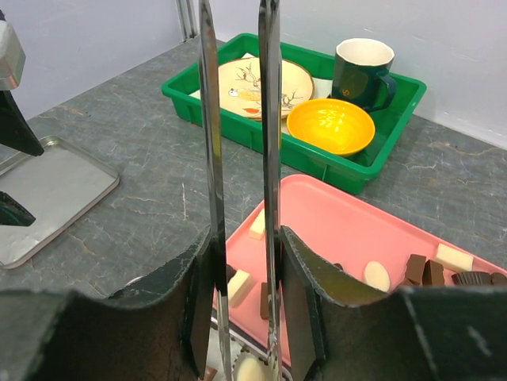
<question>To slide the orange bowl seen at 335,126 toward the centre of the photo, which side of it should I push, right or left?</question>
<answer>right</answer>
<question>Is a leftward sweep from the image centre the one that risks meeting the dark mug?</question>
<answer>no</answer>
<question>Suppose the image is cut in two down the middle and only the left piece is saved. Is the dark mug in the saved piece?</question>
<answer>no</answer>
